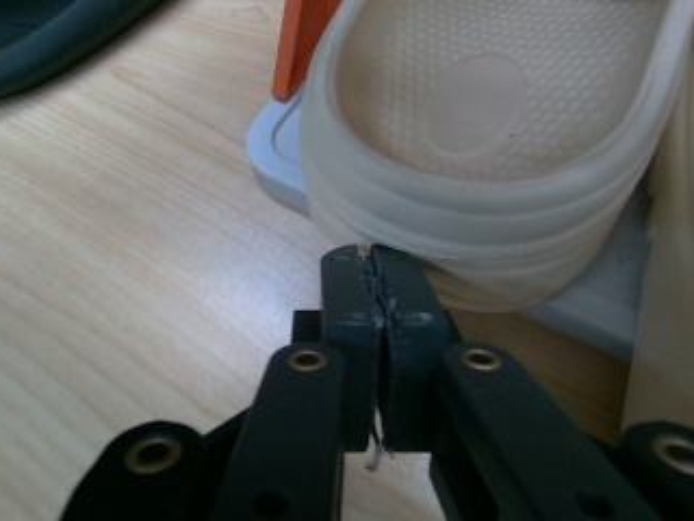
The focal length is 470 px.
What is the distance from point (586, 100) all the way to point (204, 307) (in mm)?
119

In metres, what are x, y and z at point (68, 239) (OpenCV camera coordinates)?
(-0.104, -0.008, 0.170)

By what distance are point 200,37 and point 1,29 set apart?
91 millimetres

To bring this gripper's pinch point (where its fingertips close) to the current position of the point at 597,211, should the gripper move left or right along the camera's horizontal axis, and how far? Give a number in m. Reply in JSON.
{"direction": "right", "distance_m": 0.036}

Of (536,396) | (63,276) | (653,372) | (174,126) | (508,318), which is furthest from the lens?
(174,126)

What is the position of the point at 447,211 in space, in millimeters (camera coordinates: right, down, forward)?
(16, -8, 77)

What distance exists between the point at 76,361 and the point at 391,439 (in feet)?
0.38

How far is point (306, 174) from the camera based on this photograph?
3.92 inches

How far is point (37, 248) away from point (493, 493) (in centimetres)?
17.7

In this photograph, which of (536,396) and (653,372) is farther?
(653,372)

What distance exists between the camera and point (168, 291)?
0.511 feet

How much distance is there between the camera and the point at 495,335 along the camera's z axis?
132 millimetres

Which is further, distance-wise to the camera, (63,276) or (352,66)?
(63,276)

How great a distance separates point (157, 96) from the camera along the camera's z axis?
7.95 inches

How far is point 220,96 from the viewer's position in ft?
0.65

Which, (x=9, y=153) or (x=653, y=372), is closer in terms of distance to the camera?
(x=653, y=372)

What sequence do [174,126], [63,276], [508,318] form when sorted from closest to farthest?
1. [508,318]
2. [63,276]
3. [174,126]

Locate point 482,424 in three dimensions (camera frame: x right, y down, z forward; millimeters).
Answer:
(17, 20, 59)

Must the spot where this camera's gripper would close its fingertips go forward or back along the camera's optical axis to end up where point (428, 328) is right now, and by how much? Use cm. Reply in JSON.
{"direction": "back", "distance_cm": 3.7}

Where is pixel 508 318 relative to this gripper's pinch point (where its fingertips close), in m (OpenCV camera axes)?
(0.041, 0.010, 0.022)

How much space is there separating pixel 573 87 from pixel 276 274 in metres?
0.10

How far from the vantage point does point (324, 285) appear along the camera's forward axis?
8.8cm

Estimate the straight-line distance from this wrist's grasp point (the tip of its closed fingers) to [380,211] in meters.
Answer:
0.03

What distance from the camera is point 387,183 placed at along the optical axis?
0.08 m

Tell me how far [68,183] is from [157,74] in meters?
0.06

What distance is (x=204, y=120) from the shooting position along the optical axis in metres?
0.19

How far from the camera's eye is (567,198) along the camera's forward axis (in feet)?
0.24
